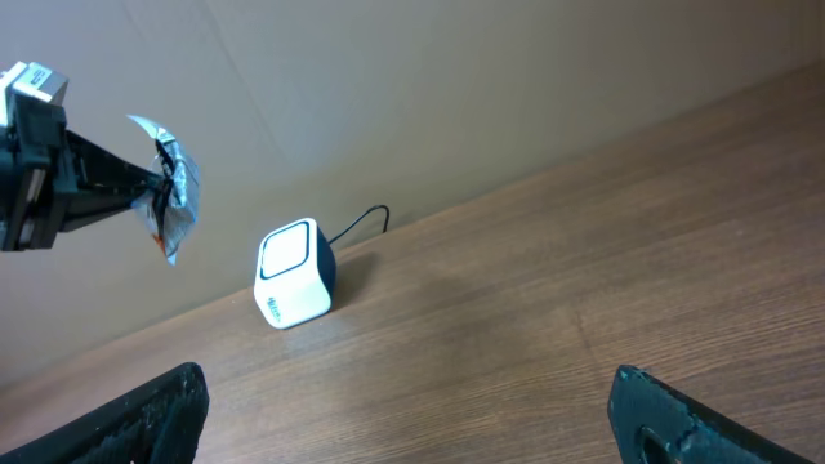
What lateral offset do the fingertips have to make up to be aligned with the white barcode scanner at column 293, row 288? left 13.9 centimeters
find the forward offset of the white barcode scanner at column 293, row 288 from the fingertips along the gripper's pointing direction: 35.0 centimeters
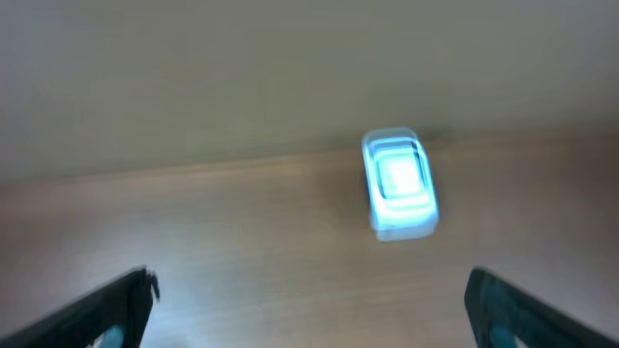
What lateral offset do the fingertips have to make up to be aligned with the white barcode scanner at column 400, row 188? right 13.1 centimeters
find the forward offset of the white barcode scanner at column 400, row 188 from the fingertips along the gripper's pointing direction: 32.8 centimeters
